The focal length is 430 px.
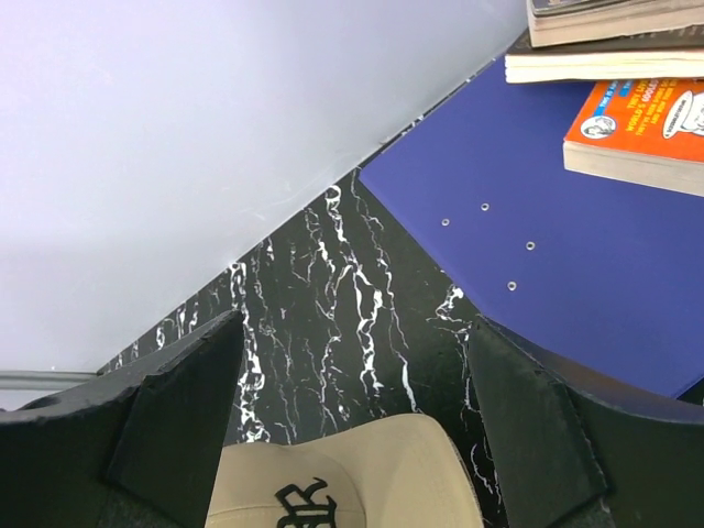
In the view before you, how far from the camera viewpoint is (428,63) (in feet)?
1.511

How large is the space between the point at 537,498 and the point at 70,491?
87 millimetres

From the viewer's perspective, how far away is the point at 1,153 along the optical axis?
1.404 feet

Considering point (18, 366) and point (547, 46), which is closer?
point (547, 46)

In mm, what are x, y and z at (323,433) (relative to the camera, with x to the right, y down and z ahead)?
(-37, 191, 496)

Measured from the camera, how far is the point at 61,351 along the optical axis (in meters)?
0.817

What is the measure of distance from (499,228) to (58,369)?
93.4 centimetres

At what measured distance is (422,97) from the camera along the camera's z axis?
0.498m

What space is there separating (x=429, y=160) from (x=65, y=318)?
66.7cm

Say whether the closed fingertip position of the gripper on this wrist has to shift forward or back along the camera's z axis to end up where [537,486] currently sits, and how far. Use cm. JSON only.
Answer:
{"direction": "back", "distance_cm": 5.8}

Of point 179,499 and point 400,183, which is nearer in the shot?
point 179,499

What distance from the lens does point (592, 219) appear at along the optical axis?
1.026ft

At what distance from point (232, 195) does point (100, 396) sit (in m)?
0.511

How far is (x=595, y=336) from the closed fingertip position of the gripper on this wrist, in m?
0.208

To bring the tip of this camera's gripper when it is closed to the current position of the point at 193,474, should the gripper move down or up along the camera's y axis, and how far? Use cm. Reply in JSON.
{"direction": "down", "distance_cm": 3.1}

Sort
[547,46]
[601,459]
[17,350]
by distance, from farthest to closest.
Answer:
[17,350] → [547,46] → [601,459]

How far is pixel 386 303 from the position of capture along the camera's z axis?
1.586ft

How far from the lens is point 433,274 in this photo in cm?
45.3

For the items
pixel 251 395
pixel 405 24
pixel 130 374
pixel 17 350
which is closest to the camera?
pixel 130 374

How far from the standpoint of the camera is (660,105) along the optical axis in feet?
0.976

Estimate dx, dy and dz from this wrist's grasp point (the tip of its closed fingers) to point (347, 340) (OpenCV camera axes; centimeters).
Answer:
(-0.9, 6.5, 35.8)

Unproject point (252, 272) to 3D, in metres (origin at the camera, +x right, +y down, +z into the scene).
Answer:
(-0.158, 0.005, 0.658)

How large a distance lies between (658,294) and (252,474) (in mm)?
287

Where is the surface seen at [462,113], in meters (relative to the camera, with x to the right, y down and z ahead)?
(0.103, -0.150, 0.416)

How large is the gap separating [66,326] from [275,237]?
424 millimetres

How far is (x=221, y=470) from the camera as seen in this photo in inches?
11.26

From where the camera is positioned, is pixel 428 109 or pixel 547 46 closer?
pixel 547 46
